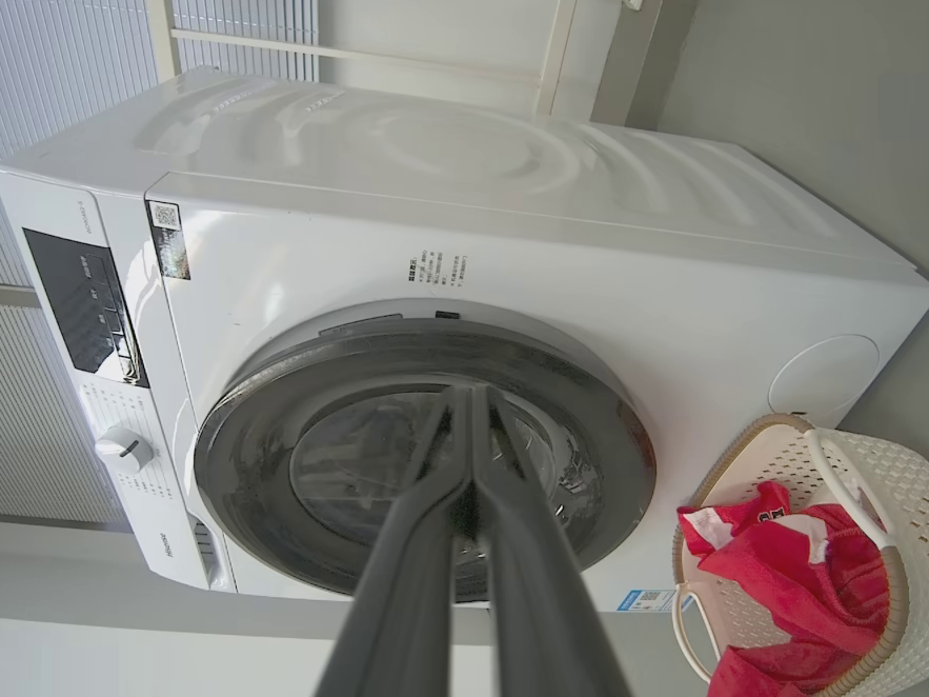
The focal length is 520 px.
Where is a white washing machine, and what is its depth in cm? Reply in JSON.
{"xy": [317, 251], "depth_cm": 43.4}
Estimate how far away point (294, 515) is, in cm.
59.6
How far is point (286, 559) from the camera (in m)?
0.611
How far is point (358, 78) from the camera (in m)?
1.270
